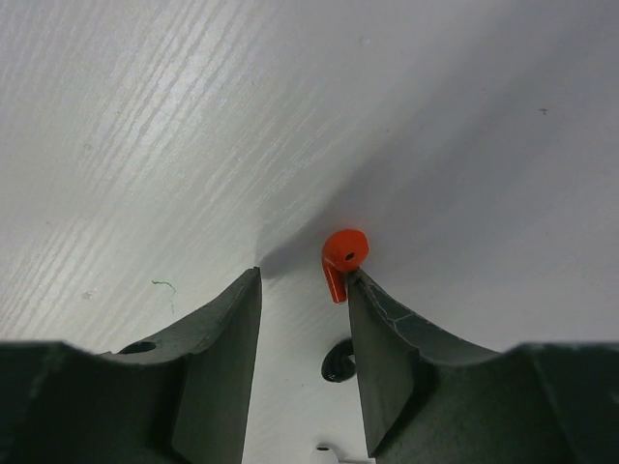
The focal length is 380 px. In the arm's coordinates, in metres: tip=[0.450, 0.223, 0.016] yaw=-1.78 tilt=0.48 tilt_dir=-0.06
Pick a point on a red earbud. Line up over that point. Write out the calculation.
Red earbud: pixel (346, 248)
Going straight down, the gripper lands at: (305, 270)
Gap right in the image ≈ 0.016 m
Gap up in the image ≈ 0.013 m
Image right, in the arm's axes = (cos(yaw), sin(yaw)) = (cos(-1.78), sin(-1.78)) = (-0.208, -0.978)
Image up, in the arm's axes = (-sin(yaw), cos(yaw)) = (0.978, -0.208)
Move = gap right × image right + gap up × image up = 0.016 × (-0.208, -0.978) + 0.013 × (0.978, -0.208) = (0.009, -0.018) m
New position = tip + move = (0.450, 0.223) + (0.009, -0.018) = (0.459, 0.205) m
Distance to move = √(0.009² + (-0.018)²) = 0.02012 m
Lined up to begin with (within 0.02 m)? 0.02012 ≥ 0.02, so no
